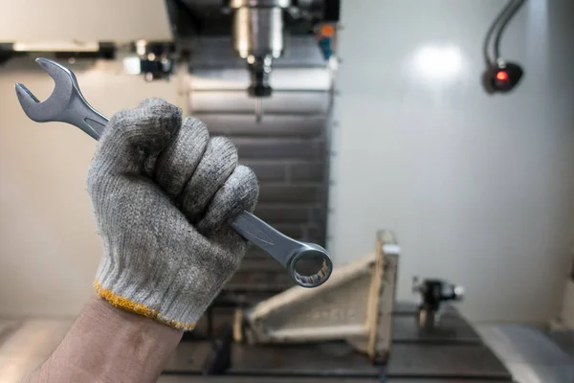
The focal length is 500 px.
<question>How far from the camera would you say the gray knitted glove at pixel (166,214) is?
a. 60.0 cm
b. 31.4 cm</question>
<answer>b</answer>
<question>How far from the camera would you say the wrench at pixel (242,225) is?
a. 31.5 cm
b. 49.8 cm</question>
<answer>a</answer>
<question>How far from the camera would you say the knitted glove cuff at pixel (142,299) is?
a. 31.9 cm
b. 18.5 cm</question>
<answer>a</answer>
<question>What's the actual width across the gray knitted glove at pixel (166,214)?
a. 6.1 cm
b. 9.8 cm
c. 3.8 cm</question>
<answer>b</answer>
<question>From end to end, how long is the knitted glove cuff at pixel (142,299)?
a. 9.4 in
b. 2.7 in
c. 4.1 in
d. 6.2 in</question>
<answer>b</answer>
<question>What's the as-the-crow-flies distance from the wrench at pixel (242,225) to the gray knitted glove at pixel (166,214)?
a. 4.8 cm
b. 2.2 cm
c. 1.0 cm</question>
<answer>a</answer>
